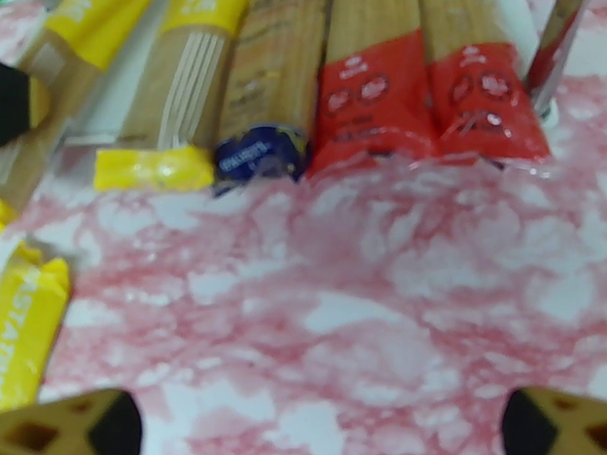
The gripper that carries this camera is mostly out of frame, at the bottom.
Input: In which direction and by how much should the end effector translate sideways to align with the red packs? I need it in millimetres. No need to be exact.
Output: Roughly 29 mm right for the red packs.
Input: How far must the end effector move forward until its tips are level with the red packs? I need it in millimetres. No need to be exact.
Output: Looks like 240 mm.
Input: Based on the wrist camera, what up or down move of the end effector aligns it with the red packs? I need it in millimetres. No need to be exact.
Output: That's 33 mm up, gripper frame.
